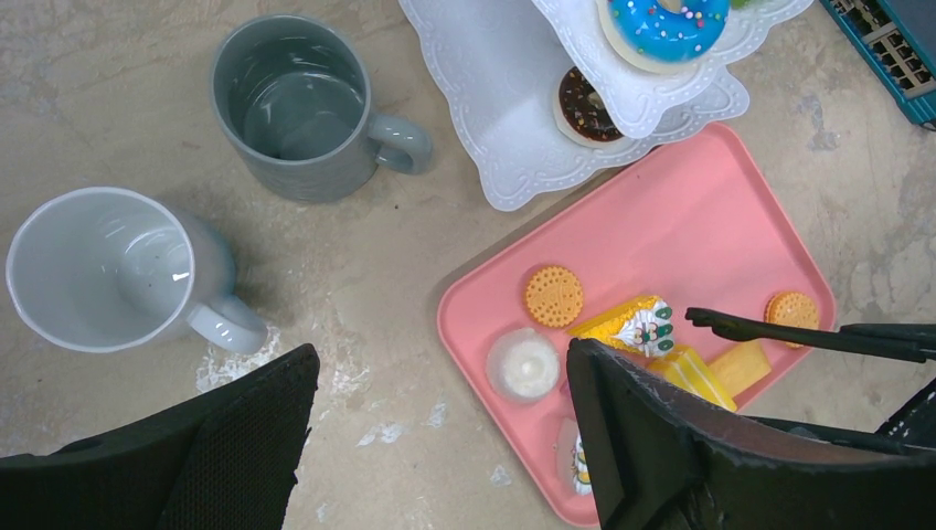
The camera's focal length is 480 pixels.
Prompt: Sweeping the gripper from the image's left edge toward its right edge, which object does it meet first, the chocolate donut at x=580, y=110 or the white mug at x=121, y=265?
Response: The white mug

Prompt: After trading the spots of the grey mug at x=310, y=137 and the white mug at x=121, y=265, which way would the white mug at x=121, y=265 have moved in the picture, left or right?
Response: Right

Prompt: For a person standing opposite the camera and facing it, which side of the blue donut at x=668, y=35 is the grey mug at x=310, y=137 on from their point of view, right or left?
Response: Right

